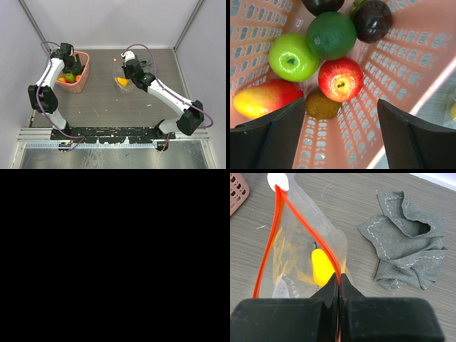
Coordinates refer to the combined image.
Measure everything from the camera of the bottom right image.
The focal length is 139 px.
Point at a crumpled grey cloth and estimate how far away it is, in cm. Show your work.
Position in the image: (407, 243)
Endpoints: (364, 222), (439, 267)
Size in pixels = √((439 - 364)² + (267 - 222)²) = 87 px
Physical size ≈ 23.5 cm
Depth = focal length × physical size / size in pixels = 139 × 23.5 / 87 = 37.5 cm
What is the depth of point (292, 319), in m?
0.03
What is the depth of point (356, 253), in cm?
37.9
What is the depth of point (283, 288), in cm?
36.5
